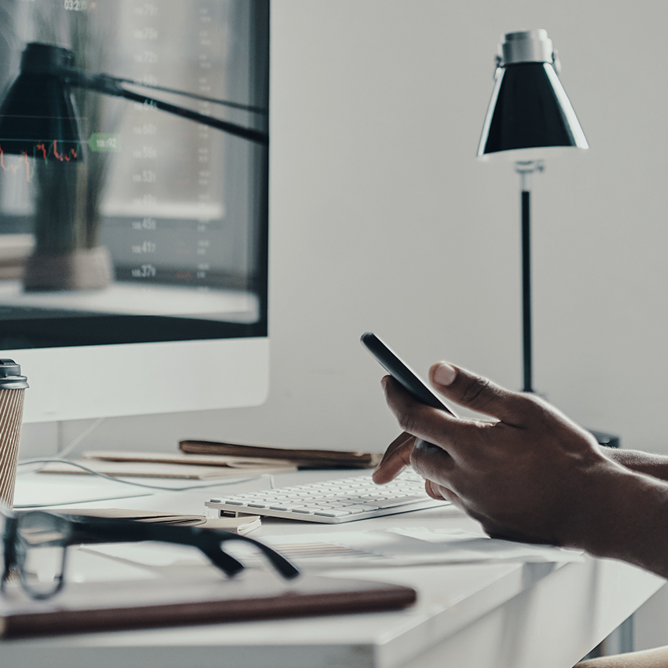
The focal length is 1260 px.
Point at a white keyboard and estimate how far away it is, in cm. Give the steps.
Pixel: (332, 499)
Endpoints: (207, 506), (445, 501)
Size in the image = √((445 − 207)² + (506 − 501)²) = 238 px
Physical size ≈ 22.3 cm
Distance from the camera = focal length × physical size ÷ size in the image = 1260 × 22.3 ÷ 238 = 118.1 cm
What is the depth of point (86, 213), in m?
1.289
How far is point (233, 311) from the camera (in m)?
1.431
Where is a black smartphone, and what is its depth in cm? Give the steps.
Pixel: (402, 372)
Endpoints: (361, 335), (456, 416)
Size in the image = √((456 − 361)² + (416 − 335)²) = 125 px
Physical size ≈ 10.7 cm
Distance from the camera = focal length × physical size ÷ size in the image = 1260 × 10.7 ÷ 125 = 107.9 cm
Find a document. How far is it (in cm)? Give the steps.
Pixel: (409, 548)
Endpoints: (262, 539), (581, 553)
Size in the image = √((581 − 262)² + (553 − 539)²) = 319 px
Physical size ≈ 25.3 cm
Distance from the camera = focal length × physical size ÷ size in the image = 1260 × 25.3 ÷ 319 = 99.9 cm
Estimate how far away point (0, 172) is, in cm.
121.7
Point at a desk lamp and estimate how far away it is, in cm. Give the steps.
Pixel: (528, 133)
Endpoints: (525, 391), (528, 30)
Size in the image = √((528 − 525)² + (391 − 30)²) = 361 px
Physical size ≈ 44.0 cm
Distance from the camera = focal length × physical size ÷ size in the image = 1260 × 44.0 ÷ 361 = 153.6 cm
